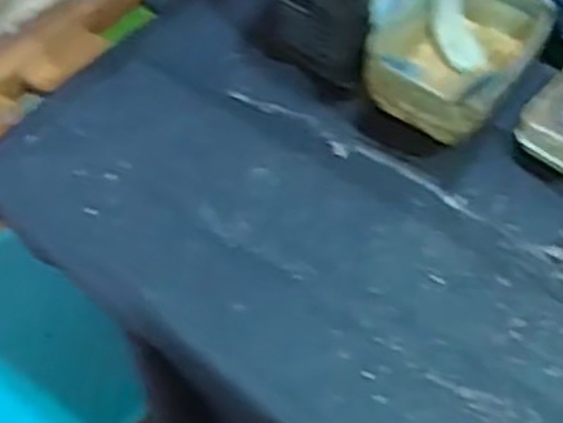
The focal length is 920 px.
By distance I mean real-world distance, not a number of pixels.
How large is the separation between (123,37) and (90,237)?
0.853 feet

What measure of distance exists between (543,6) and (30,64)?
51.9 centimetres

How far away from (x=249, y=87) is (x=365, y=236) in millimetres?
247

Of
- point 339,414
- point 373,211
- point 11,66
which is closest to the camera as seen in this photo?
point 339,414

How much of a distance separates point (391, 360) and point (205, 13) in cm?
44.7

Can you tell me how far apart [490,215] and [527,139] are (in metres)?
0.077

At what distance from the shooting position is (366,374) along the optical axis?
2.374 ft

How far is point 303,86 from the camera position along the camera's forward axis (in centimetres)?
95.5

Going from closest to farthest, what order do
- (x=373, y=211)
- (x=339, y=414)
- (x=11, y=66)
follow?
1. (x=339, y=414)
2. (x=373, y=211)
3. (x=11, y=66)

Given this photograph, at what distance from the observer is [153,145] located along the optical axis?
2.856 ft

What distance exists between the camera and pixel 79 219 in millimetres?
830

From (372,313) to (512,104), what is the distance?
0.255 m

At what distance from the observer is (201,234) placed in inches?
32.46

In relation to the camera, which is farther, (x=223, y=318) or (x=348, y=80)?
(x=348, y=80)

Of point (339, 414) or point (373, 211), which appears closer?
point (339, 414)

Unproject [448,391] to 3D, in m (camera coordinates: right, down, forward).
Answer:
(0.128, 0.138, 0.714)

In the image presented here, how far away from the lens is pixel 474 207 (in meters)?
0.847

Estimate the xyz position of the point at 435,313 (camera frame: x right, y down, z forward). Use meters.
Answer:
(0.126, 0.082, 0.756)

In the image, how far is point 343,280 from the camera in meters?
0.788

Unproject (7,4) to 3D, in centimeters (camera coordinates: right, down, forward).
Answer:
(-22.3, -16.8, 73.8)

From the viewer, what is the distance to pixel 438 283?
773mm

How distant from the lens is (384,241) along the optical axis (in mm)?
801

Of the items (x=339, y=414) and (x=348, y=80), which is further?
(x=348, y=80)
